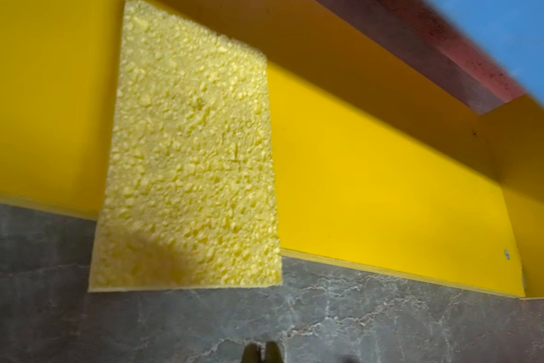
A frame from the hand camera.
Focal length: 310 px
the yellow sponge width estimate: 0.07 m.
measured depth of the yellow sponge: 0.13 m.
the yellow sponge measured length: 0.12 m.
